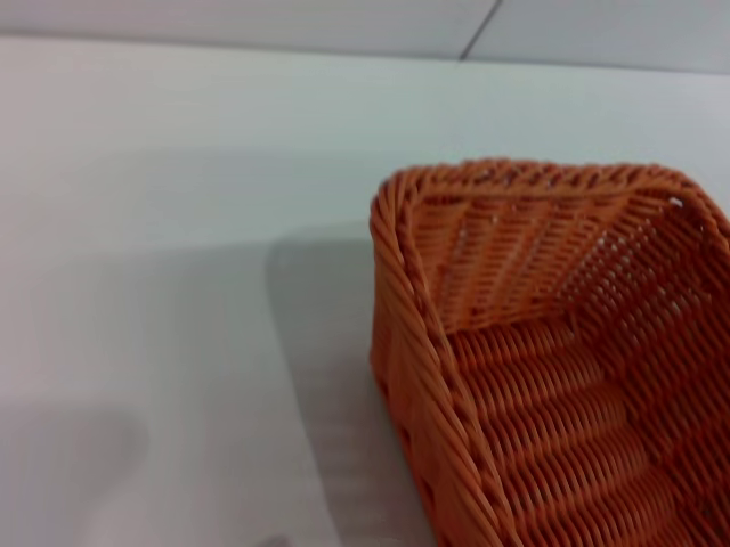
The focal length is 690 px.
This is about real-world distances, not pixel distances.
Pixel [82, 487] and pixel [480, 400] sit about 17.8 cm from each other.
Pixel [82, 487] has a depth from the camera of 25.0 cm.
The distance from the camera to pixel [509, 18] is 48.8 cm.
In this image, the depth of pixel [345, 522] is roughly 27.9 cm.
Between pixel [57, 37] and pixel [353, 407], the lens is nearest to pixel [353, 407].
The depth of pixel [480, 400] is 33.3 cm.
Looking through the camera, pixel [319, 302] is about 33.5 cm away.
